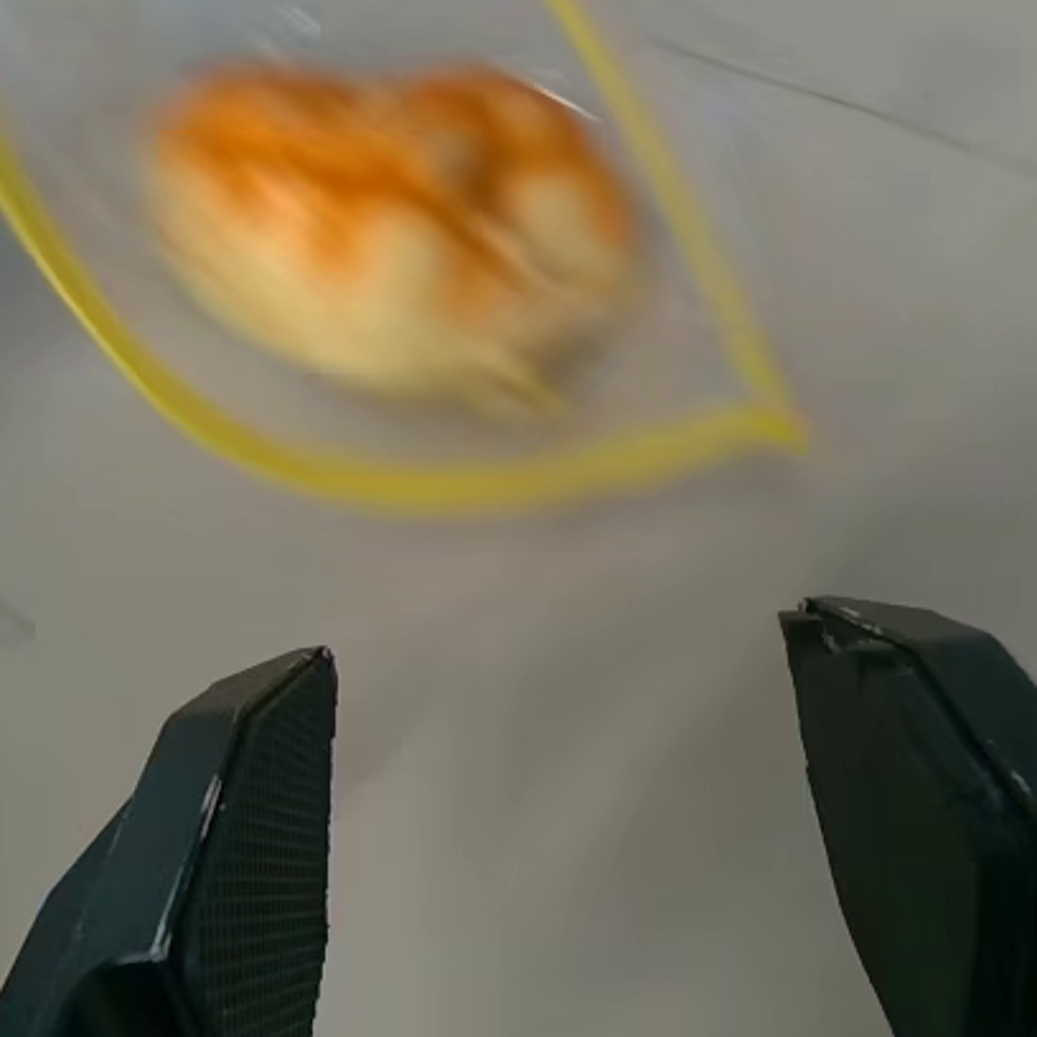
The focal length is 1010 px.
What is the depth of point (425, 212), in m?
0.190
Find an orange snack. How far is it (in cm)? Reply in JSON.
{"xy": [418, 235], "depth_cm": 19.0}
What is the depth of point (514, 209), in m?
0.193
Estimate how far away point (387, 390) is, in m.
0.203
